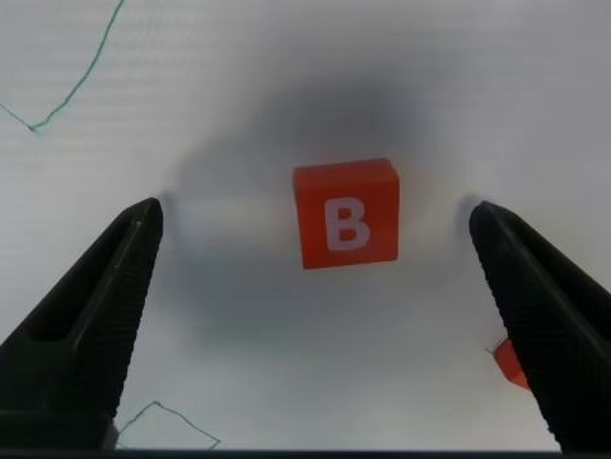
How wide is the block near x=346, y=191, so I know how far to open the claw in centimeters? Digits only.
2.9
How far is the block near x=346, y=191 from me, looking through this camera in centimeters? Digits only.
11.6
